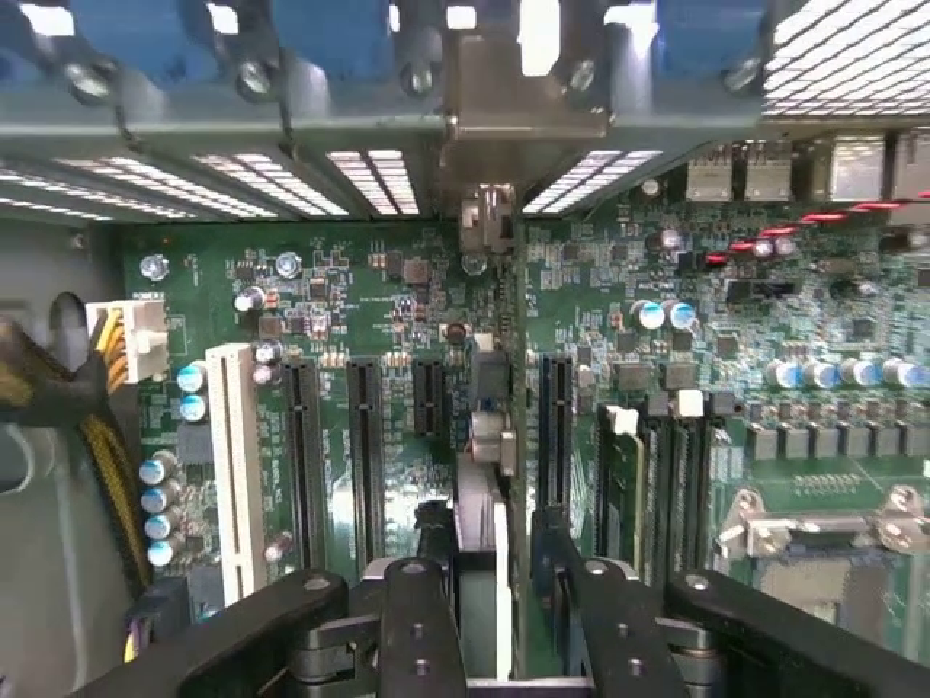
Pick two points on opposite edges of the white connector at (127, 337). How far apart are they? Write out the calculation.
Actual span ≈ 2.3 cm
Edge pixels: (124, 300), (132, 382)
Span in the image = √((132 - 124)² + (382 - 300)²) = 82 px
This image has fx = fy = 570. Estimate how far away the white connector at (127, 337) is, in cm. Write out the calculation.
Depth = focal length · actual span / span in the image = 570 · 2.3 / 82 = 16.0 cm
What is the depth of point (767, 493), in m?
0.196
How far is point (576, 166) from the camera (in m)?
0.099
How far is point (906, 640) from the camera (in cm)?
20.4
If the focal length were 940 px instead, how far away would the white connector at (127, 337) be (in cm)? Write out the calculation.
Depth = focal length · actual span / span in the image = 940 · 2.3 / 82 = 26.4 cm
